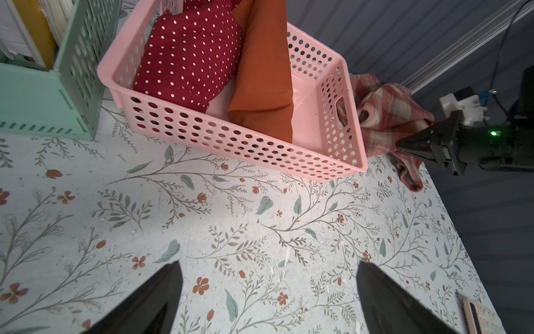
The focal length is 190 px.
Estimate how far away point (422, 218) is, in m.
0.441
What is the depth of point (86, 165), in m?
0.201
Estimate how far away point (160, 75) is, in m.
0.211
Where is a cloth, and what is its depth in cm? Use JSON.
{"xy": [260, 109], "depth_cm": 27.3}
